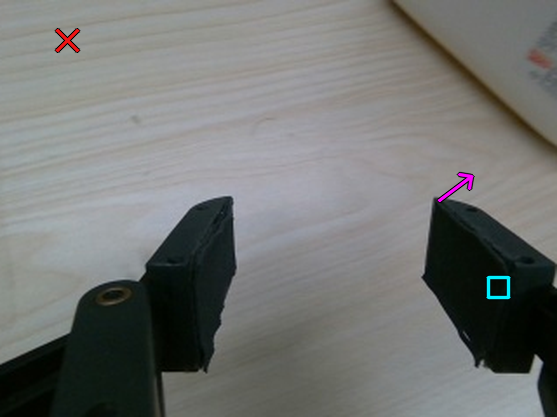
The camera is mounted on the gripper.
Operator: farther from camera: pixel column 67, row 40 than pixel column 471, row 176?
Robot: Yes.
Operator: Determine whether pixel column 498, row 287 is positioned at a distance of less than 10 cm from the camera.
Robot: Yes.
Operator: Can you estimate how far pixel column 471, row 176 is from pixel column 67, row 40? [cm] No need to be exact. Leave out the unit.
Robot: 20
